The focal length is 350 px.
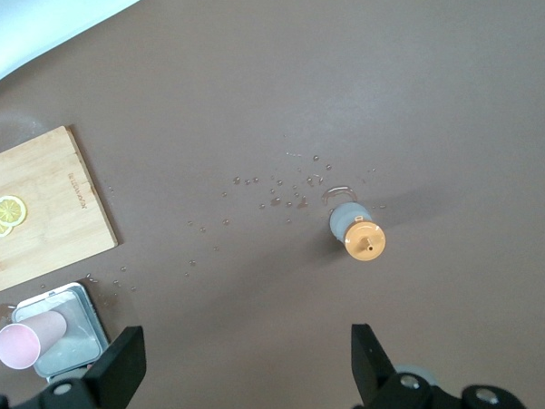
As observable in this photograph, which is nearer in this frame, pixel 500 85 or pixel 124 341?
pixel 124 341

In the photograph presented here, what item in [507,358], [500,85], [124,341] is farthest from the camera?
[507,358]

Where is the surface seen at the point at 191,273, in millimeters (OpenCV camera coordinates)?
(-152, 130, 661)

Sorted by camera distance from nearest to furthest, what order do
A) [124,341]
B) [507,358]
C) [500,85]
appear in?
[124,341], [500,85], [507,358]

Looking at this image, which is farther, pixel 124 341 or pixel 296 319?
pixel 296 319

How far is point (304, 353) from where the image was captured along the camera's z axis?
65.9cm

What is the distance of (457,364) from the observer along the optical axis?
0.636 metres

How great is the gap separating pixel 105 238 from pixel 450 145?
2.097 feet

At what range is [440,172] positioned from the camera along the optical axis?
601 millimetres

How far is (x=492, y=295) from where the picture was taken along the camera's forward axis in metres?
0.617

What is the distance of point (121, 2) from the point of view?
614 millimetres

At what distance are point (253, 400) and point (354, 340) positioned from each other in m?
0.618

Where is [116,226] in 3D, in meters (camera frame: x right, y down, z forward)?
(-0.296, 0.041, 0.664)

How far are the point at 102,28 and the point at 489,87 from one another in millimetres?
682

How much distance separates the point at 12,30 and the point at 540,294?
3.417 ft

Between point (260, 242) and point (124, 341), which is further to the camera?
point (260, 242)

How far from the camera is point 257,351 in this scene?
0.667 metres

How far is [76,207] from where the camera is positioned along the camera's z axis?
2.133 feet

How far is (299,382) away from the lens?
2.187 feet

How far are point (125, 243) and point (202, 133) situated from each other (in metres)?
0.256

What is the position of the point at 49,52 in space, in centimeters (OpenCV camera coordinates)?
(-41.1, -28.1, 63.8)

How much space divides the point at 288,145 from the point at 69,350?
1.848 feet

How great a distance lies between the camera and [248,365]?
67.2 cm
